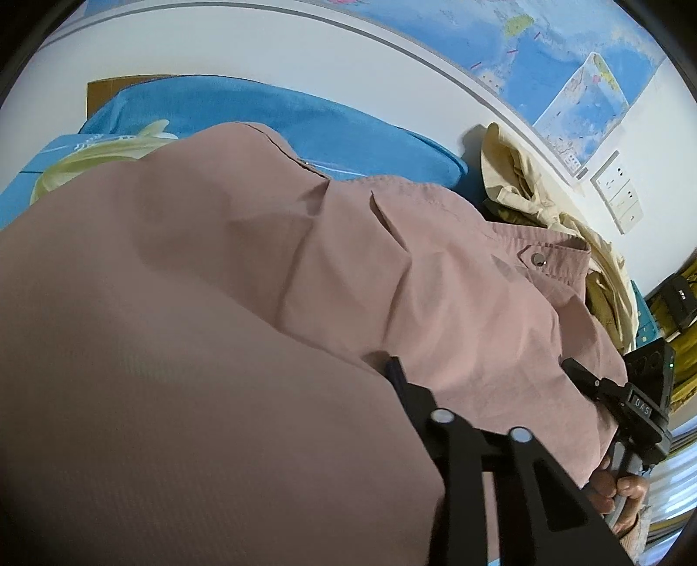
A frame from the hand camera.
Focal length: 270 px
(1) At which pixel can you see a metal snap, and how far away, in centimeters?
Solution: (540,260), 22.6 centimetres
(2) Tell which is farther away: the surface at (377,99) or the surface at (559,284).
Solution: I'd go with the surface at (377,99).
